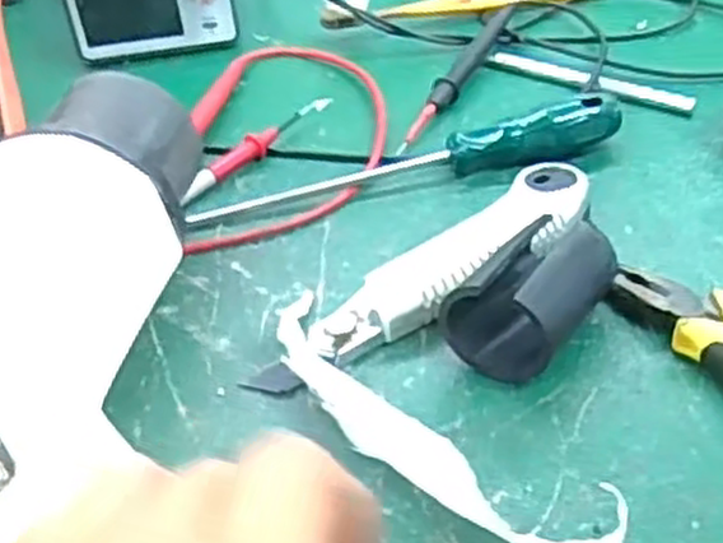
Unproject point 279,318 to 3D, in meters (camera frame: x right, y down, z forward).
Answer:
(-0.034, 0.019, 0.398)

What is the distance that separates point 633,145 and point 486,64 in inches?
4.61

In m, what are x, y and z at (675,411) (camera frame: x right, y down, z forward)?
(0.112, 0.050, 0.342)

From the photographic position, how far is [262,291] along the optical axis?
41.5 centimetres

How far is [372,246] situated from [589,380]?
12.3 centimetres

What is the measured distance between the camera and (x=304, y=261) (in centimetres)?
42.9

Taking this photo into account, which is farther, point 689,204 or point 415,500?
point 689,204

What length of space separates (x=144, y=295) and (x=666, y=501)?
0.21 metres

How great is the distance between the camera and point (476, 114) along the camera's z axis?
20.30 inches

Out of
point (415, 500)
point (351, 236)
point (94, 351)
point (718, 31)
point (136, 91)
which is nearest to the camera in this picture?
point (415, 500)

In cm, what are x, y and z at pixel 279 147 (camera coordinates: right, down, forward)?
(-4.3, -6.5, 50.8)

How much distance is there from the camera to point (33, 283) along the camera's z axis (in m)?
0.37

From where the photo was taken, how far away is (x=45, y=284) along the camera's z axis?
14.46 inches

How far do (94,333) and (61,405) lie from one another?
0.113 feet

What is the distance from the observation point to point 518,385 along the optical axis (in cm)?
35.7

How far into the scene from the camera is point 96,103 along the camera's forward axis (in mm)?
391

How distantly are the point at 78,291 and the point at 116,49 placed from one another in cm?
27.1

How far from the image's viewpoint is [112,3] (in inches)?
22.94

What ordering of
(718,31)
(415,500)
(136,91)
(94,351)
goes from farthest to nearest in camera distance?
(718,31)
(136,91)
(94,351)
(415,500)

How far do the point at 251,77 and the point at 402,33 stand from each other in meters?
0.09

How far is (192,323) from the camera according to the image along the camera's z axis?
40.1cm

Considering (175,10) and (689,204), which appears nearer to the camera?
(689,204)

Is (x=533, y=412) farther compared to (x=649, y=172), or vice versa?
(x=649, y=172)
